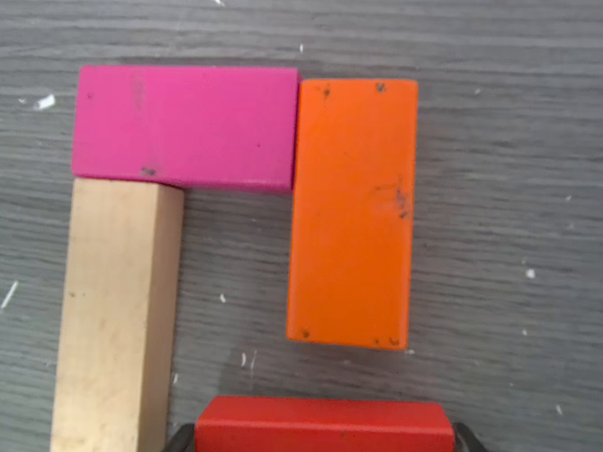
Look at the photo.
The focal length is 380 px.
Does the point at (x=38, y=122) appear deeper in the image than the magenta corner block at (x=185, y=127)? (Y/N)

Y.

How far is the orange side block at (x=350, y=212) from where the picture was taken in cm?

8.8cm.

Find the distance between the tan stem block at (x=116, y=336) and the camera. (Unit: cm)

9.8cm.

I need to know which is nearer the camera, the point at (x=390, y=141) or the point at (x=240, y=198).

The point at (x=390, y=141).

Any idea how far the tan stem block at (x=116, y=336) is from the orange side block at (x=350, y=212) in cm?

6.5cm.

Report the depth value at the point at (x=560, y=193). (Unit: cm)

9.3cm.

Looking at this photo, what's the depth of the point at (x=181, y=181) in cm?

9.7cm.

